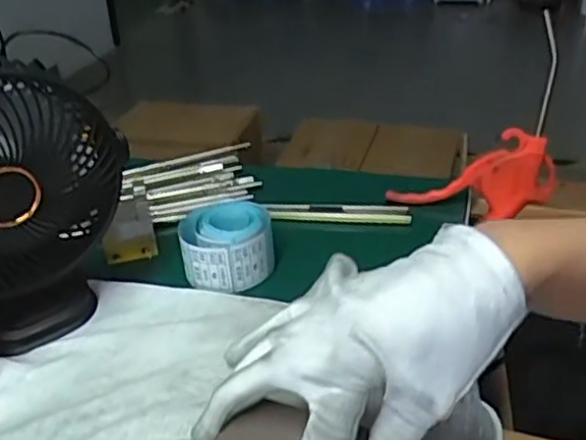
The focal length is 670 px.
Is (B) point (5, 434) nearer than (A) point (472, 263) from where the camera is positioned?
No

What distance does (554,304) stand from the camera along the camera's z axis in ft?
1.067

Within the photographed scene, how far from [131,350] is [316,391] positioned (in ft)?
0.587

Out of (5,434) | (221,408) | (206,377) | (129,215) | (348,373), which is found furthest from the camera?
(129,215)

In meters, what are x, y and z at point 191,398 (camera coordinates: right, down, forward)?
(-0.061, 0.108, 0.397)

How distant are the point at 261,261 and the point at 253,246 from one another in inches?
0.59

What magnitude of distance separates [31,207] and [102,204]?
5.3 cm

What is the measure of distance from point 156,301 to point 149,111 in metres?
1.002

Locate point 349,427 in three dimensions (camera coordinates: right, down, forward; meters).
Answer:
(0.024, 0.087, 0.283)

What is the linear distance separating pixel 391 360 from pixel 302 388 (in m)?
0.044

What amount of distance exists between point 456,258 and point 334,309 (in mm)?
59

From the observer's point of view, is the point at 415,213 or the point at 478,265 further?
the point at 415,213

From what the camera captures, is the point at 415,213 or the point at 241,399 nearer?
the point at 241,399

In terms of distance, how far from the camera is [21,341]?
0.443 meters

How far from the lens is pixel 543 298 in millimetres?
321

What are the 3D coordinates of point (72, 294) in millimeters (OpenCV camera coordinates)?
(-163, 55, 484)

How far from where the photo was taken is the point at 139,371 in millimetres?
417

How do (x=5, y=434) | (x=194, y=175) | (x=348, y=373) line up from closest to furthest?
1. (x=348, y=373)
2. (x=5, y=434)
3. (x=194, y=175)

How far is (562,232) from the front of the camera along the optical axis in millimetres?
313

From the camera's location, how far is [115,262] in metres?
0.530

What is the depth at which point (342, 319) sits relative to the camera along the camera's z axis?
0.295 m

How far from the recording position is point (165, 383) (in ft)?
1.338

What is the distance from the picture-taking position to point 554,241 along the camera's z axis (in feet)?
1.012
